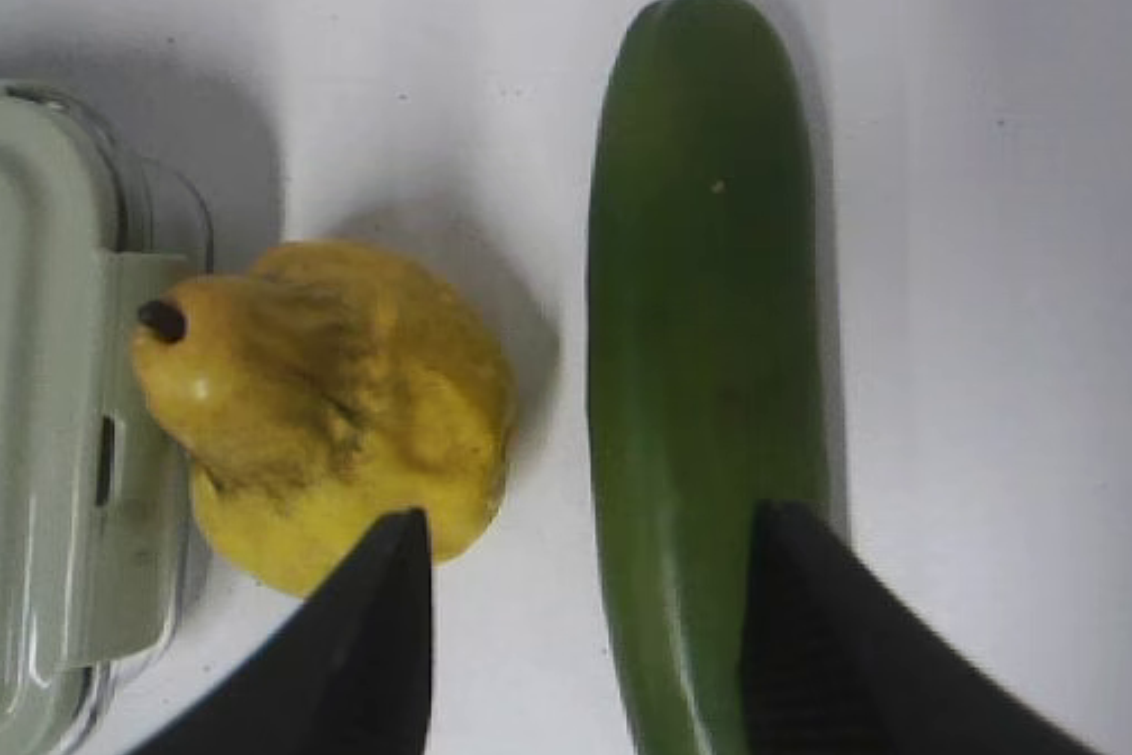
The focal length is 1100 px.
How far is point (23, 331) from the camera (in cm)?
22.0
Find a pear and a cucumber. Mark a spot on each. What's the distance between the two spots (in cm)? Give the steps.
Pear: at (331, 414), depth ≈ 19.8 cm
Cucumber: at (699, 414), depth ≈ 20.1 cm
Gap in the image plane ≈ 6.6 cm
Depth gap = 20.1 - 19.8 = 0.3 cm
Distance = sqrt(gap in the image plane^2 + depth gap^2) = sqrt(6.6^2 + 0.3^2) = 6.6 cm
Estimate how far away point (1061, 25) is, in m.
0.222
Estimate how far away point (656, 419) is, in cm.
20.3
